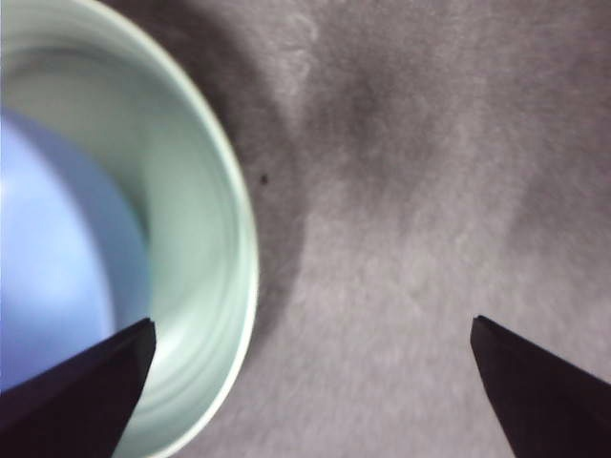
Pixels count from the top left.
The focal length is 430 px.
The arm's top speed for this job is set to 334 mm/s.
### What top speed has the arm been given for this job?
The arm's top speed is set to 334 mm/s.

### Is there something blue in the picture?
Yes, there is a rounded blue object on the left side.

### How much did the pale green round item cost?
I can't tell its price from a photo.

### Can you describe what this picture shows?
A blurry close-up shows a rounded blue object inside a pale green bowl-like container on a mottled grey-brown surface, with dark gripper fingertips at the lower corners.

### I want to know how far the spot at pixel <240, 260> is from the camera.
16.6 cm.

